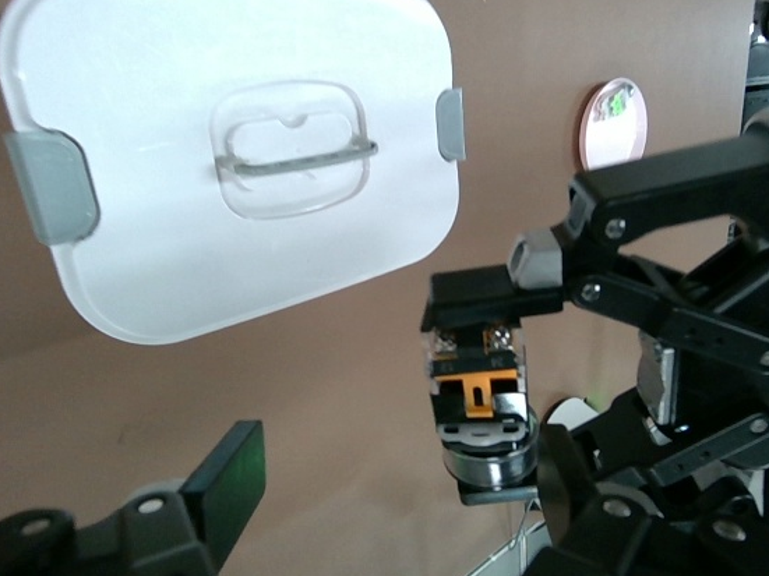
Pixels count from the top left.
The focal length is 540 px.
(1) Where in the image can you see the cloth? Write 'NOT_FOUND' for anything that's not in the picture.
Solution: NOT_FOUND
